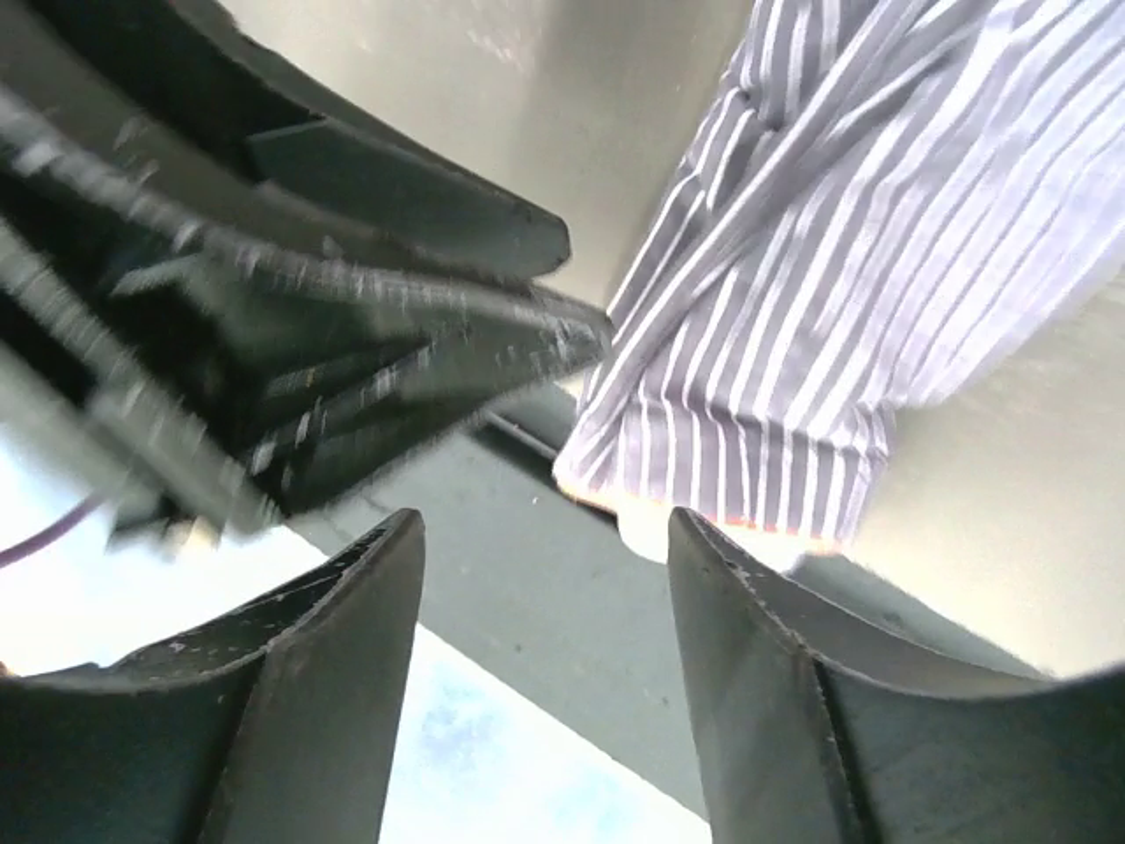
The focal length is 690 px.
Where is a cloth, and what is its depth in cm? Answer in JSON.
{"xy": [897, 192], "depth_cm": 13.9}
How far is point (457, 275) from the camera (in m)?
0.13
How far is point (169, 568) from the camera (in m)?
0.43
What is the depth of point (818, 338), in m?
0.16
